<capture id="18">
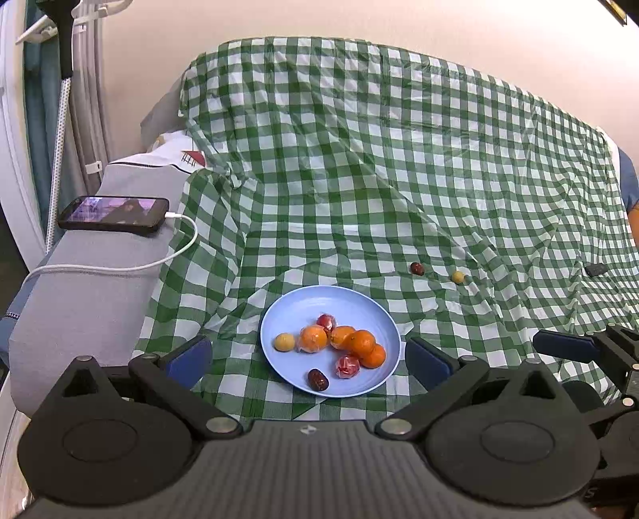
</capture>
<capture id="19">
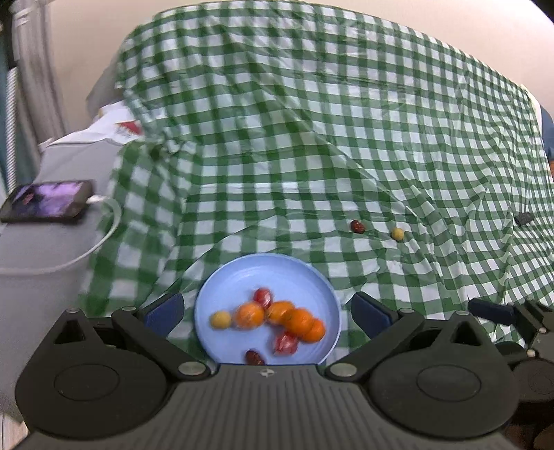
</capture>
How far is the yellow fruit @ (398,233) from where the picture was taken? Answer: Looks like 468 mm.
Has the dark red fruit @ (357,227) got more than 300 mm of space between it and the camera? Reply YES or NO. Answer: YES.
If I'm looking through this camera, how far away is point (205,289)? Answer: About 347 mm from the camera.
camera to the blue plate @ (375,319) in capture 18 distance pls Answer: I'd say 446 mm.
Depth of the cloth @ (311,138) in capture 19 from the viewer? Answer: Roughly 529 mm.
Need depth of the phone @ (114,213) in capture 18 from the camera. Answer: It's about 328 mm away.
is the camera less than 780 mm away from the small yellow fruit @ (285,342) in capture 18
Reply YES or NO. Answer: YES.
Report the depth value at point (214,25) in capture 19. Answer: 462 mm.
